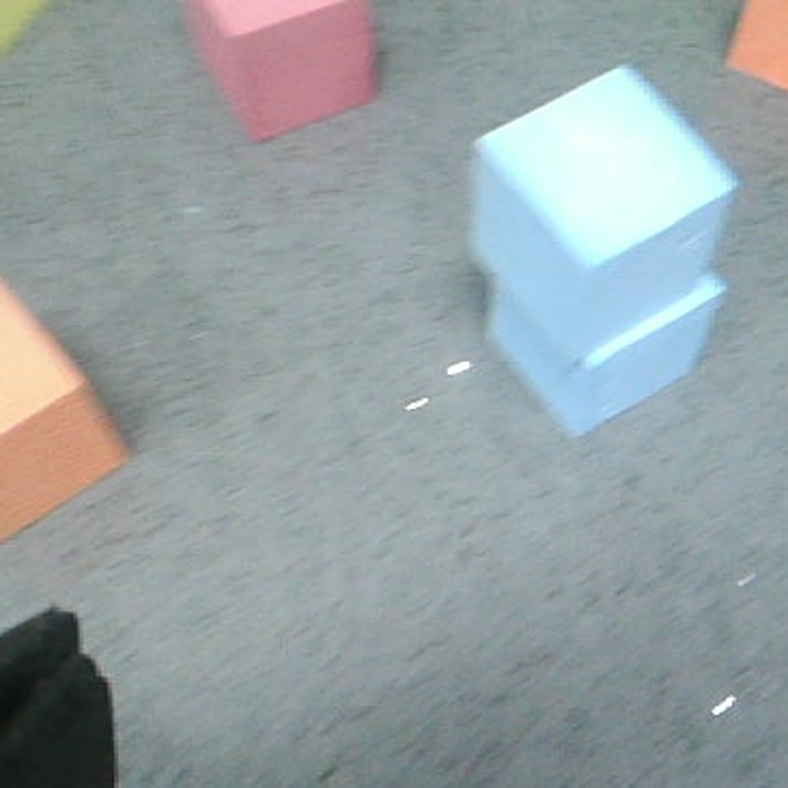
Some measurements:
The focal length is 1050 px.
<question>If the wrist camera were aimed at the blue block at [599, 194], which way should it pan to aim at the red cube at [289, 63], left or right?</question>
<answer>Left.</answer>
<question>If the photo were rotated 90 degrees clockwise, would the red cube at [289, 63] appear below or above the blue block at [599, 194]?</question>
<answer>Above.</answer>
